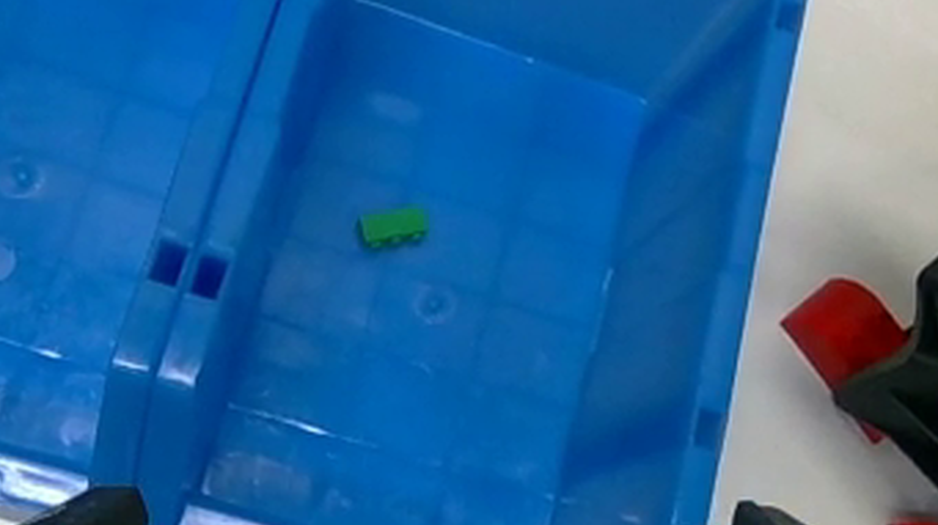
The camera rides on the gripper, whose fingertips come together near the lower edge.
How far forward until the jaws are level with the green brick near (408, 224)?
221 mm.

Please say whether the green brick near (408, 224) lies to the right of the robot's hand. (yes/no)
No.

